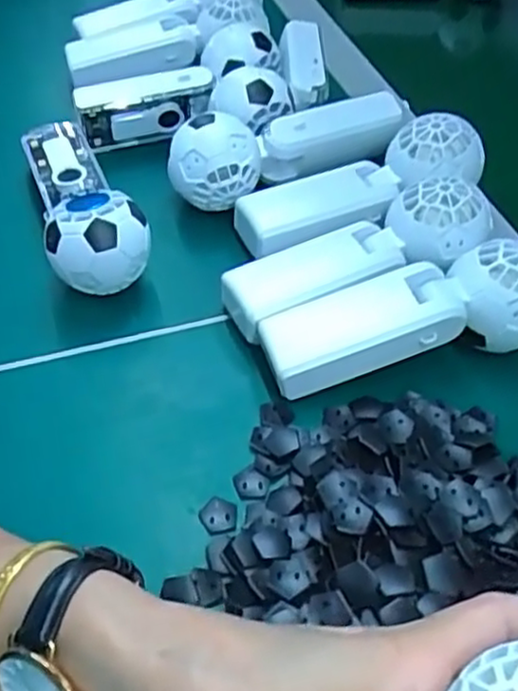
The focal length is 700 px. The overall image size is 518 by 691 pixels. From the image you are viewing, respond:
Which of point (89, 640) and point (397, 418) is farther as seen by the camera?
point (397, 418)

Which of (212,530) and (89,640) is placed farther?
(212,530)

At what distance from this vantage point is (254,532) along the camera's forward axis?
0.33 meters

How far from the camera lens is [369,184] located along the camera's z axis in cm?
48.1

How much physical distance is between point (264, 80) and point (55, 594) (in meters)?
0.40

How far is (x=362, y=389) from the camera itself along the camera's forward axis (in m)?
0.41

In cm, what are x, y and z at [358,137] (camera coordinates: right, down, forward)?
(7.0, -14.8, 51.2)

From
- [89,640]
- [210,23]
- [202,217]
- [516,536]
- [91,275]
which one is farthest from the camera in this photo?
[210,23]

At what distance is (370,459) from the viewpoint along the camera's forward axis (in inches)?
13.95

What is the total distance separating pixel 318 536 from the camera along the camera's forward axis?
322 mm

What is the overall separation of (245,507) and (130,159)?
32.2 cm

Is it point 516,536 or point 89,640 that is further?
point 516,536

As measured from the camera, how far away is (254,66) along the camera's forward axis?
53.2cm

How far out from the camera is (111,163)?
55.5 cm

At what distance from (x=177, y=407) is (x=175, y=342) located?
0.05m

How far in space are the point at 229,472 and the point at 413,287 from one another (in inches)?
5.77

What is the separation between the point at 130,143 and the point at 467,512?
37.9cm

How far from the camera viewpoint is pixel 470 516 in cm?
33.0

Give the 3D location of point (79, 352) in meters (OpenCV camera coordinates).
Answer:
(-0.110, 0.004, 0.418)

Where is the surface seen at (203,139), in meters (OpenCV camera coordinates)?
(-0.037, -0.136, 0.465)

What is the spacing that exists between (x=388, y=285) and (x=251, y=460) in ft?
0.41

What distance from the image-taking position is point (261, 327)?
39.9 cm

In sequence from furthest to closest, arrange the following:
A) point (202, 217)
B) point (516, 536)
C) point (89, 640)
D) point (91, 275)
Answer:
point (202, 217), point (91, 275), point (516, 536), point (89, 640)
